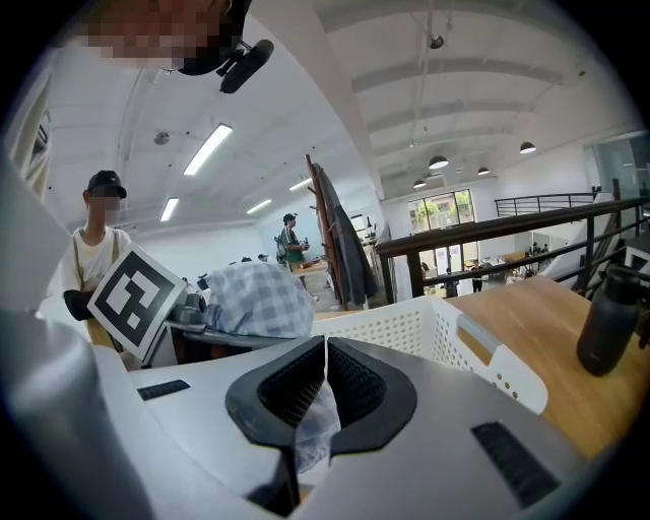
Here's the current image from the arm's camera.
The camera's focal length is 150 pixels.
Prompt: Give the depth of the spot at 393,193 relative to the camera. Tell me briefly.
Response: 19.4 feet from the camera.

Prompt: Give the depth of the spot at 383,270 relative to the camera. Tell me briefly.
Response: 2.4 feet from the camera.

Prompt: Give the depth of the basket wall seen at 406,330 relative to the camera. Tell me briefly.
Response: 0.9 feet from the camera.

Prompt: Give the depth of the spot at 254,167 relative to the camera. Tell me briefly.
Response: 12.2 feet from the camera.

Prompt: Give the depth of the spot at 409,132 relative to the camera. Tell me briefly.
Response: 10.6 feet from the camera.

Prompt: Give the depth of the spot at 325,129 relative to the camera. Tell me briefly.
Response: 9.9 feet from the camera.

